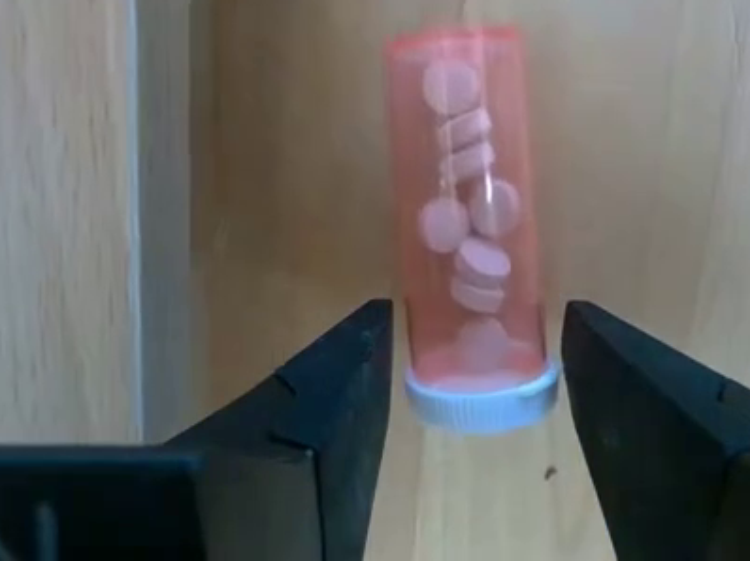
Is the pale pink bottle aligned with the gripper's forward direction to within 0.9 cm? (Y/N)
=> N
Toward the pale pink bottle in the image: is the white cap at (481, 396) moved up or down?
=> Up
